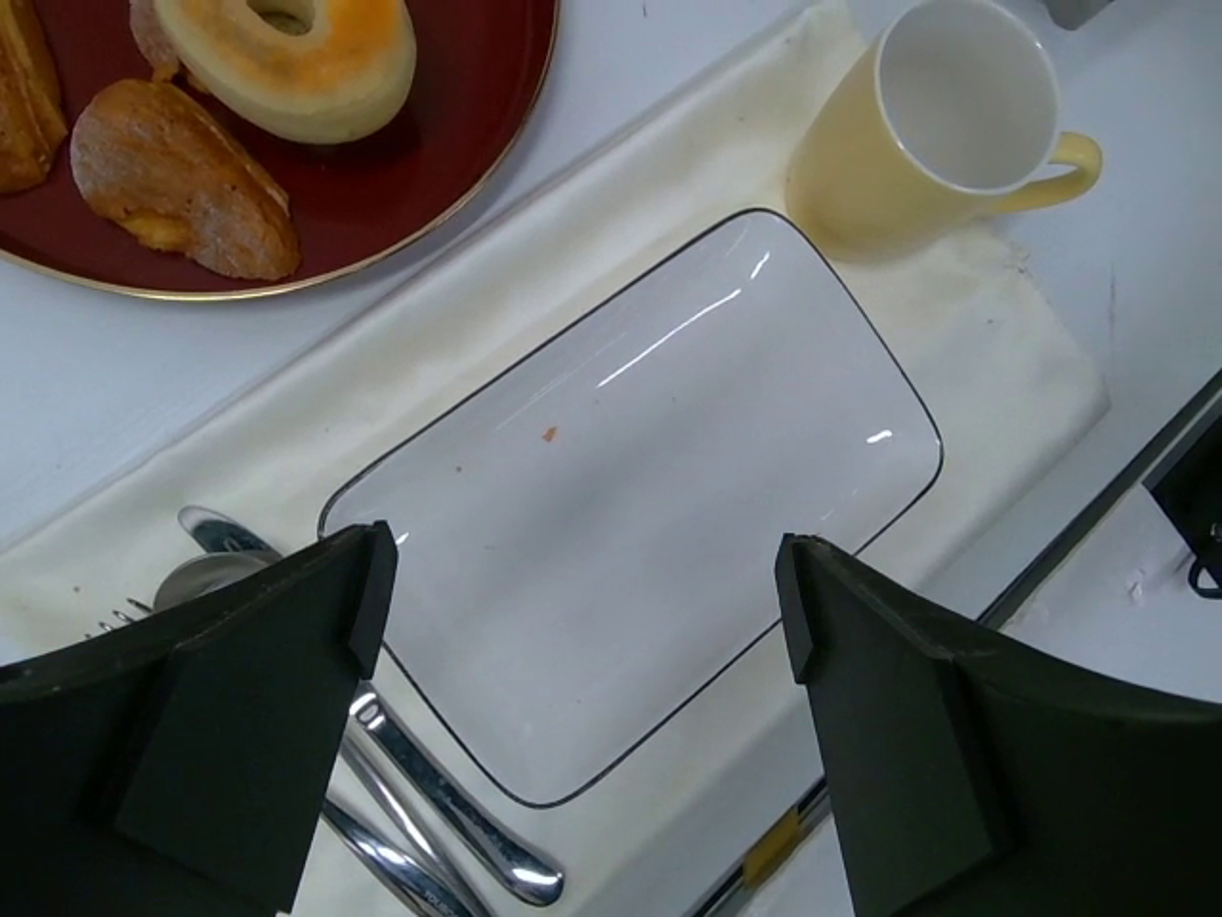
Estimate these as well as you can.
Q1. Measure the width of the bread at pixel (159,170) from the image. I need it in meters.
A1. 0.057 meters

